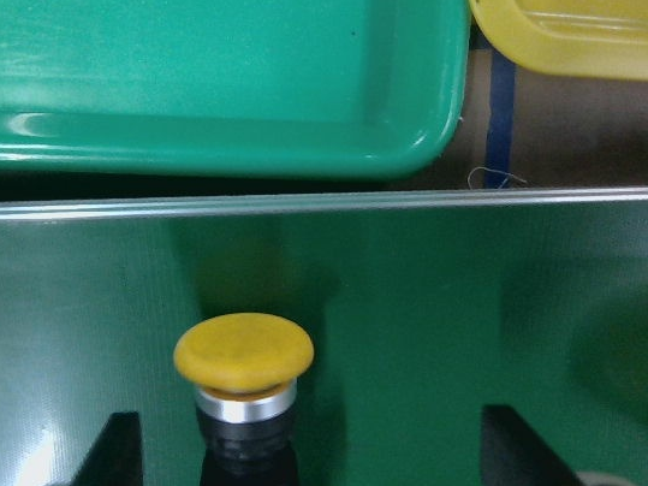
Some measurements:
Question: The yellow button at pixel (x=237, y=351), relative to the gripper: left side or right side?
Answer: For the yellow button at pixel (x=237, y=351), it's left.

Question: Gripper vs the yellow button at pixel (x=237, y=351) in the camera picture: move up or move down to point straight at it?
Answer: In the picture, up.

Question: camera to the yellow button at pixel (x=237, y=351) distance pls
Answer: I'd estimate 148 mm.

